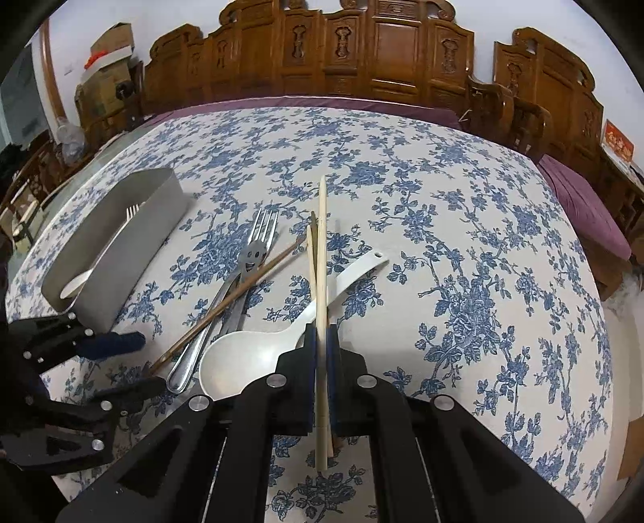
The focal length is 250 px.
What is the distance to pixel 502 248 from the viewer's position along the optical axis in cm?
21.5

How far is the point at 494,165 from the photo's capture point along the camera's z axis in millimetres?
329

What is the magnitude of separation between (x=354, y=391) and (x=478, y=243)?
8.62 inches

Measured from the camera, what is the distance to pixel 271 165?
1.047ft

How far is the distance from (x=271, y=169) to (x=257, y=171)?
20mm

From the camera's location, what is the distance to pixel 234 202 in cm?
27.0

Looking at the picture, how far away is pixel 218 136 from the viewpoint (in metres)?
0.417

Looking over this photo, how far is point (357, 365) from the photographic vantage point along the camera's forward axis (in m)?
0.091

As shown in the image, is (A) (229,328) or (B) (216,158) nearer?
(A) (229,328)

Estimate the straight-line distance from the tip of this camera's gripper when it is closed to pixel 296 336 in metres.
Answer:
0.033

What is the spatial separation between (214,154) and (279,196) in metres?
0.200

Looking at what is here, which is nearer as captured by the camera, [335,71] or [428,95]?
[428,95]

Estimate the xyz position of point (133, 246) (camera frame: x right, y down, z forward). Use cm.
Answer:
(-18.6, -2.5, 19.3)

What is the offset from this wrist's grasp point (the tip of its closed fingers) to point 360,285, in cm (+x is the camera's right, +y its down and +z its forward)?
(3.0, -2.5, 6.7)

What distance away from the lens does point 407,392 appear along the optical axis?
143 mm

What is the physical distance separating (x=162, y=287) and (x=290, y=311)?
0.426 ft

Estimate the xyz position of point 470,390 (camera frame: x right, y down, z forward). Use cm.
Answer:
(10.6, 8.4, 13.8)

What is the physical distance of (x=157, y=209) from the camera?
0.218 m

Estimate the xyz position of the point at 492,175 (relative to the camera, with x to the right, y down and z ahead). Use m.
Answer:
(0.276, -0.154, 0.307)

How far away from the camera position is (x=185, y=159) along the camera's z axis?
0.368 metres

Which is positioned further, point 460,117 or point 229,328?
point 460,117

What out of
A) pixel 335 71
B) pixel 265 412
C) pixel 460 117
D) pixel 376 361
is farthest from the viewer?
pixel 335 71

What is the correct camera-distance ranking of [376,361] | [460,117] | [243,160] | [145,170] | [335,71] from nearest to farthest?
[376,361]
[145,170]
[243,160]
[460,117]
[335,71]

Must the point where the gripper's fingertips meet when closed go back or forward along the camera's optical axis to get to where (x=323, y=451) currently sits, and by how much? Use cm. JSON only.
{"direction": "back", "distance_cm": 2.8}

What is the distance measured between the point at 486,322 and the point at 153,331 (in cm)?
28.2

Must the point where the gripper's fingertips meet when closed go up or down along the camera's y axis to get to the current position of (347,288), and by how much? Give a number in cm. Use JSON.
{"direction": "up", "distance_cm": 2.3}

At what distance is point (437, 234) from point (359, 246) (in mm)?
84
